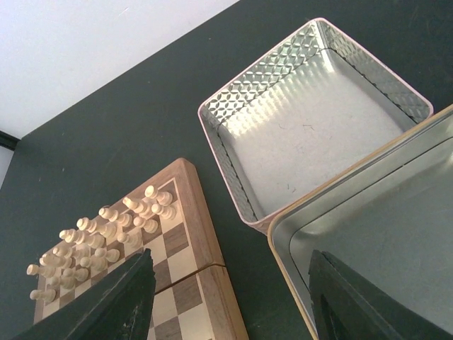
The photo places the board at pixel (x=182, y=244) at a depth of 0.294 meters.
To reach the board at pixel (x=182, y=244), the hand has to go left.
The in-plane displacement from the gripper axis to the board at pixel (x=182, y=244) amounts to 0.049 meters to the left and 0.127 meters down.
